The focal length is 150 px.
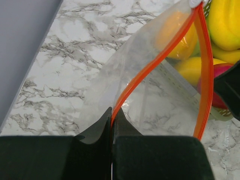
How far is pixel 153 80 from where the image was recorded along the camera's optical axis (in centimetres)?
35.9

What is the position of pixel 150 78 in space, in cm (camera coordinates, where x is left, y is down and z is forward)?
(-7.1, -3.2, 36.1)

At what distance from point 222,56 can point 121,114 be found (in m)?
0.30

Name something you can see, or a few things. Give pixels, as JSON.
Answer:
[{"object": "clear zip-top bag", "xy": [150, 94]}]

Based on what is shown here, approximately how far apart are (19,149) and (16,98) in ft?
1.44

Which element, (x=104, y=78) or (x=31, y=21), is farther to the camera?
(x=31, y=21)

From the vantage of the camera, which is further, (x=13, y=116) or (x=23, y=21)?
(x=23, y=21)

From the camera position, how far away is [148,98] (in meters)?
0.35

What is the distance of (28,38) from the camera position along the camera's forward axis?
0.42m

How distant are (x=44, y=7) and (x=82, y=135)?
0.53m

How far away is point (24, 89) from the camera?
1.287ft

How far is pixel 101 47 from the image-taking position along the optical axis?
1.333 ft

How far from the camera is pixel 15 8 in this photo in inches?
14.68

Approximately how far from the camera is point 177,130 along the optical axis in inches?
12.46

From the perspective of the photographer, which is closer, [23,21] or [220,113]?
[220,113]

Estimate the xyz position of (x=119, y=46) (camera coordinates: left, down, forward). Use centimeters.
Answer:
(0.5, -12.3, 40.0)

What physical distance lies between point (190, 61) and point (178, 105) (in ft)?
0.33

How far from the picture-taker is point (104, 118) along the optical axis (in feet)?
0.36
